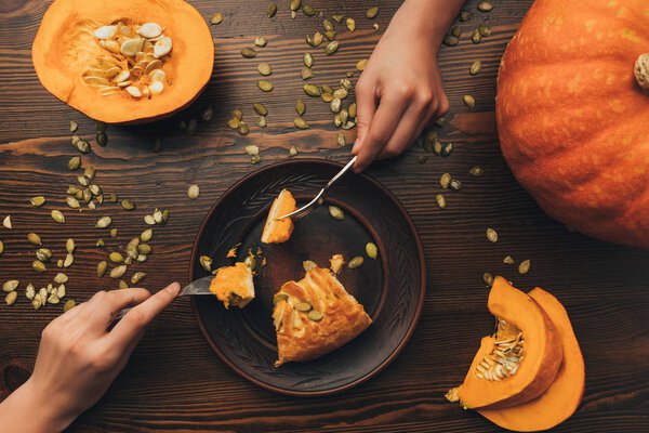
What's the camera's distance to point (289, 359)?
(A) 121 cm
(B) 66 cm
B

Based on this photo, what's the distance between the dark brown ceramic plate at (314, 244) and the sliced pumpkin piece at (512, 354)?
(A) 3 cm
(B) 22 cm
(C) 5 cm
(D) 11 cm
B

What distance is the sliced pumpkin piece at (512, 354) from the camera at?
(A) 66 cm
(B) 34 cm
A

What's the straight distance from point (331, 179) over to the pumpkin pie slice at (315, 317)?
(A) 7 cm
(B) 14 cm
B

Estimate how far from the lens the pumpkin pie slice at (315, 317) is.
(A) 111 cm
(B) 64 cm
B

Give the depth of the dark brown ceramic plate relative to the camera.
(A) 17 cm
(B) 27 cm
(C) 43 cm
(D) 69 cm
D

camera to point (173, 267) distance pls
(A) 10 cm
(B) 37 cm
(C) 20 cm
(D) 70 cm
D

